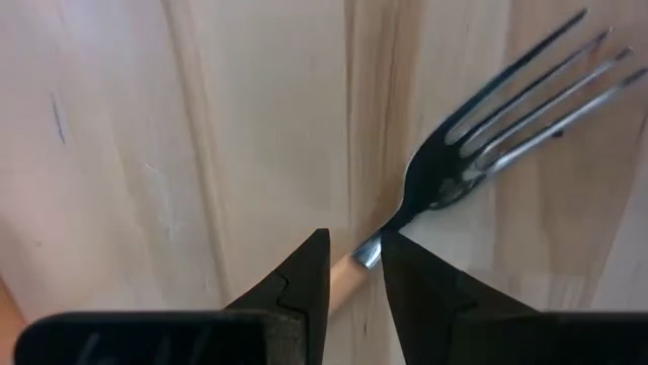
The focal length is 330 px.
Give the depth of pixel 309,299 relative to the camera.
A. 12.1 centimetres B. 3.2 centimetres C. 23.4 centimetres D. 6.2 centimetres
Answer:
D. 6.2 centimetres
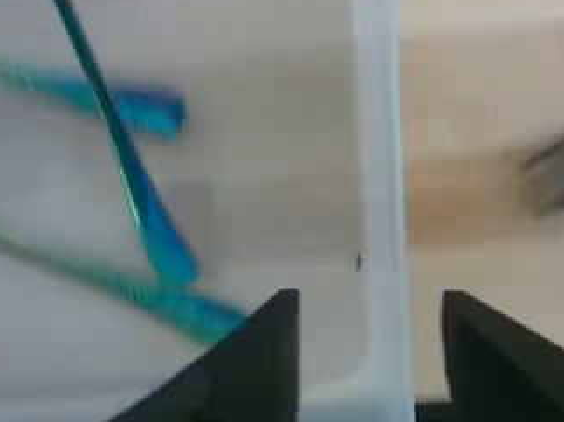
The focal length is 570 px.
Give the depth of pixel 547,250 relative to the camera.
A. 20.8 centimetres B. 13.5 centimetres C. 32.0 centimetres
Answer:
A. 20.8 centimetres
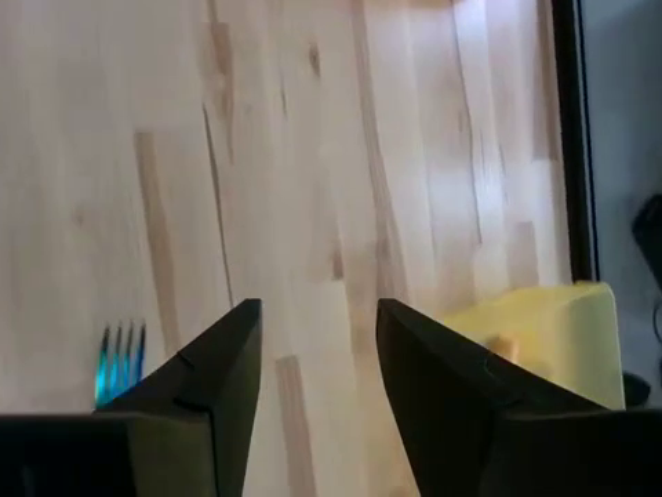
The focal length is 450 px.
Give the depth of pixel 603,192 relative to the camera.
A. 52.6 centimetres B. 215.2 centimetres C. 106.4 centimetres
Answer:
B. 215.2 centimetres
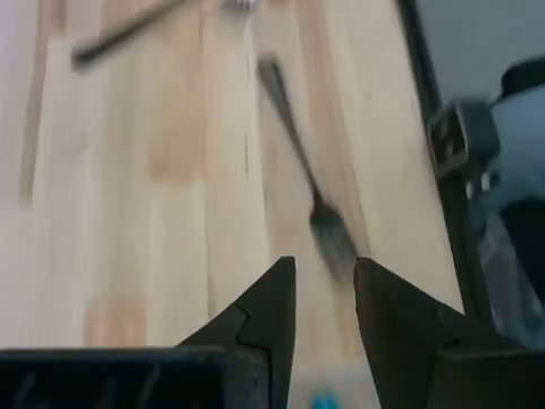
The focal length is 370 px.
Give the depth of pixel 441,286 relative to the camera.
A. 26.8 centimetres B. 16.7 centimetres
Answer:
A. 26.8 centimetres
